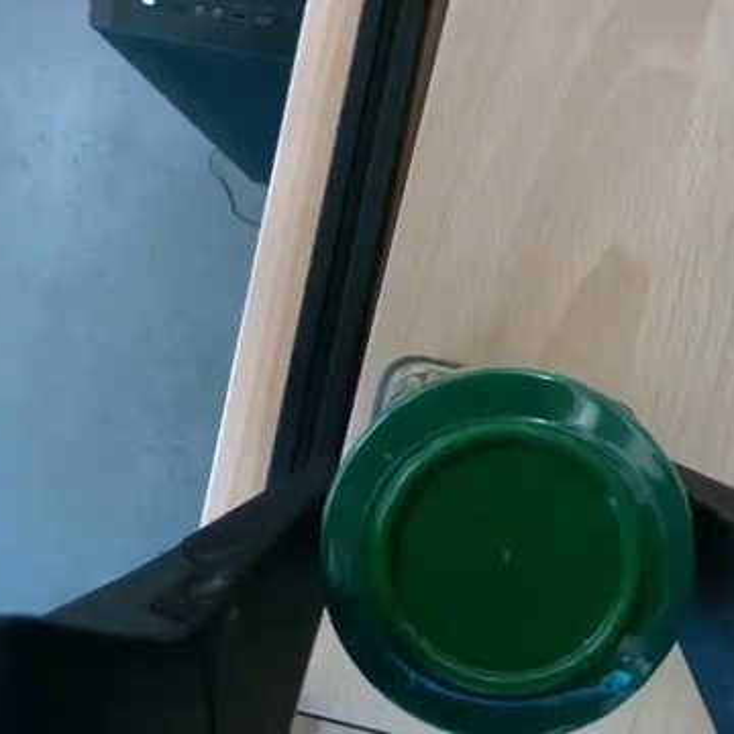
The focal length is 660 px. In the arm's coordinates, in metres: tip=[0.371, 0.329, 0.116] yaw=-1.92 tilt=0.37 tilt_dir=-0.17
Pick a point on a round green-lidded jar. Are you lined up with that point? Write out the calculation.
Round green-lidded jar: at (506, 549)
Where the gripper would land: (489, 487)
Gap right in the picture ~ 0.002 m
Gap up in the picture ~ -0.002 m
Picture right, in the arm's axes = (cos(yaw), sin(yaw)) = (cos(-1.92), sin(-1.92)) = (-0.342, -0.940)
Picture up, in the arm's axes = (-sin(yaw), cos(yaw)) = (0.940, -0.342)
Move = gap right * picture right + gap up * picture up = 0.002 * (-0.342, -0.940) + (-0.002) * (0.940, -0.342) = (-0.003, -0.001) m
Goal = tip + move = (0.371, 0.329) + (-0.003, -0.001) = (0.368, 0.328) m
Distance to move = sqrt((-0.003)**2 + (-0.001)**2) = 0.003 m
Lined up (within 0.02 m)? 0.003 < 0.02, so yes
